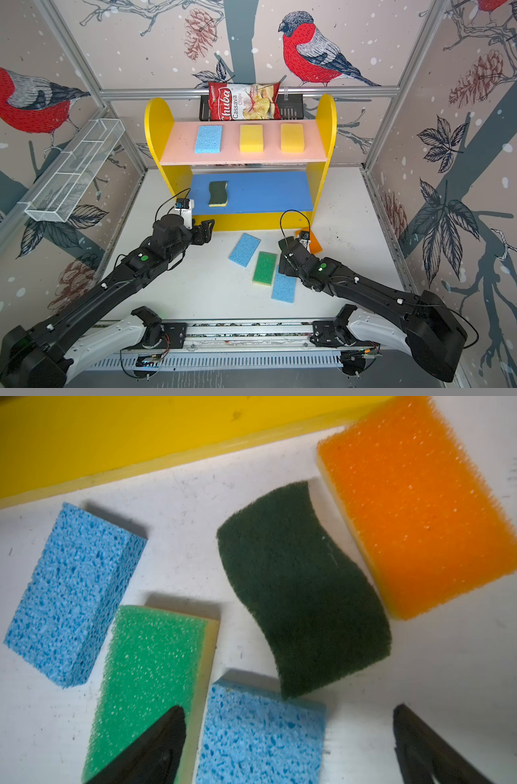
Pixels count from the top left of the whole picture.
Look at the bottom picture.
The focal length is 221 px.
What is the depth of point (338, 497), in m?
0.138
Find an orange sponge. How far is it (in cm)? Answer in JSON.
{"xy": [419, 508], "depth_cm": 12.2}
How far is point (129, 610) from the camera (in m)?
0.153
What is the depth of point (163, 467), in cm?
18.1
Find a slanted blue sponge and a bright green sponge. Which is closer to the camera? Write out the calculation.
Slanted blue sponge: at (74, 594), depth ~ 17.1 cm
Bright green sponge: at (153, 675), depth ~ 14.4 cm
Depths: 14.4 < 17.1
Closer: bright green sponge
